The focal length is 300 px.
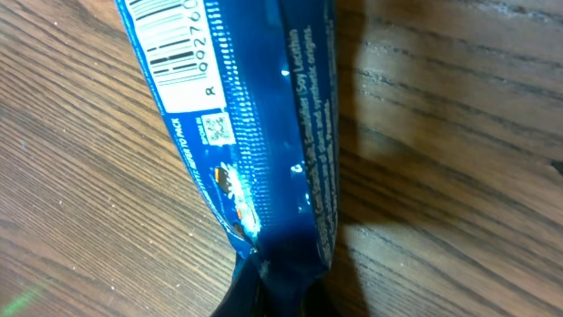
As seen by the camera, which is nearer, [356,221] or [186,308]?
[356,221]

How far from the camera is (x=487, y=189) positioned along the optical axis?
84 millimetres

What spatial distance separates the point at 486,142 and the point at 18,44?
0.19m

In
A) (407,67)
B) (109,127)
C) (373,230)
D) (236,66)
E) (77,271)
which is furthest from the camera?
(77,271)

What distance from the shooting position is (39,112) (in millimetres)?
145

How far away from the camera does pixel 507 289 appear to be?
0.09 metres

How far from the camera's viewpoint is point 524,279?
3.51 inches

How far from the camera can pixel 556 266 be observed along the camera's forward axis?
85mm

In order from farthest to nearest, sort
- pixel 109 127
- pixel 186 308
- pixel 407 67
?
pixel 186 308, pixel 109 127, pixel 407 67

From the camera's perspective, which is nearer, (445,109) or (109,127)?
(445,109)

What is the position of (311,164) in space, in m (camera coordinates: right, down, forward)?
(0.006, 0.001, 0.065)

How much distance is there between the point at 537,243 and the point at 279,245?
7.5 cm

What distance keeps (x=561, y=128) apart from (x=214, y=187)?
86 mm

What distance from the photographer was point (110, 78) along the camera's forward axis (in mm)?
120

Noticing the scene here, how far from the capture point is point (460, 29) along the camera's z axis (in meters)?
0.07

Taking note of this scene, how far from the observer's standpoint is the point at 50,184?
16.4 cm

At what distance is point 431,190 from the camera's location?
0.295ft

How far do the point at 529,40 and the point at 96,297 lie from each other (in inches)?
9.83

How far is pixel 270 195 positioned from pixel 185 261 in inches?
3.91

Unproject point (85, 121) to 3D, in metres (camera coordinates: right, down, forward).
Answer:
(-0.091, -0.017, 0.135)

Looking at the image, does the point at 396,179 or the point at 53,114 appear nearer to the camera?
the point at 396,179

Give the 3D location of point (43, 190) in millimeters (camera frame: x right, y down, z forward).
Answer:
(-139, 19, 169)

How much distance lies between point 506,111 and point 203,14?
0.08 metres
